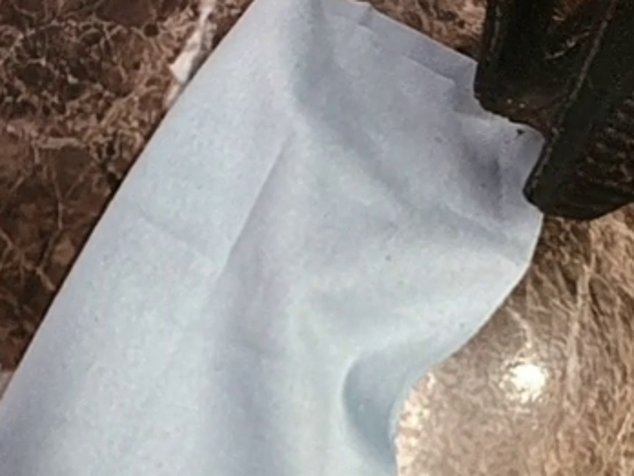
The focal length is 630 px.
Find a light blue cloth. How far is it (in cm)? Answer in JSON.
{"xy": [179, 473], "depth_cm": 9.8}
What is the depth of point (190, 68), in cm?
11.8
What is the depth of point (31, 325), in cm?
10.2
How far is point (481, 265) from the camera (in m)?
0.111
